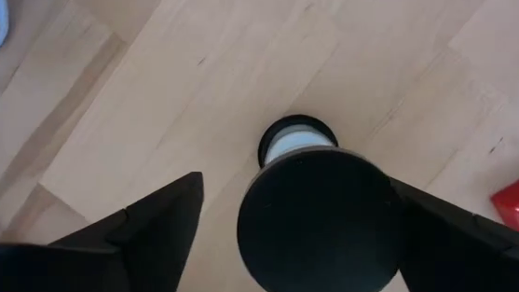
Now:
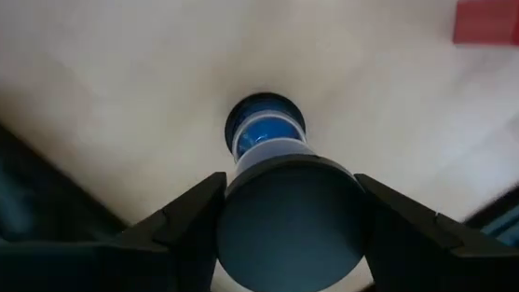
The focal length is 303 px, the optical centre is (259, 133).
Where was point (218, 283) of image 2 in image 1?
out of view
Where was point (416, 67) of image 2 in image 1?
out of view
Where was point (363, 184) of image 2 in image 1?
on the gripper
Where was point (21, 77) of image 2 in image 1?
out of view
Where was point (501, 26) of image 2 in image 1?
out of view
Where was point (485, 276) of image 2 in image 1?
on the gripper
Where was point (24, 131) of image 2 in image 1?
out of view
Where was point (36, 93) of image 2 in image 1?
out of view
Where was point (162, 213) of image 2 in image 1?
on the gripper
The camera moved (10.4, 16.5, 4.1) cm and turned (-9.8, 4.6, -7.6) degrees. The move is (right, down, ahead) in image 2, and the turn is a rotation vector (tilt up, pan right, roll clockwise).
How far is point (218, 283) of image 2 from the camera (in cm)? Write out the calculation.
Match in image 1: out of view, so can't triangulate
Depth: about 23.2 cm
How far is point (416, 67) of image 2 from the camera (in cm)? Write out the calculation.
Match in image 1: out of view, so can't triangulate
Depth: about 18.4 cm
